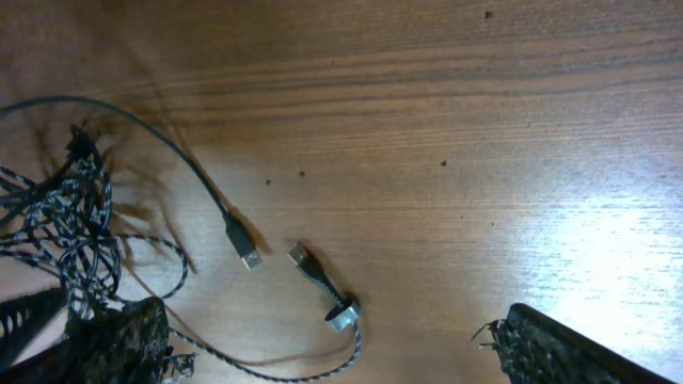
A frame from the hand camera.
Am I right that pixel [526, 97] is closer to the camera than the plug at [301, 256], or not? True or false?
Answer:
true
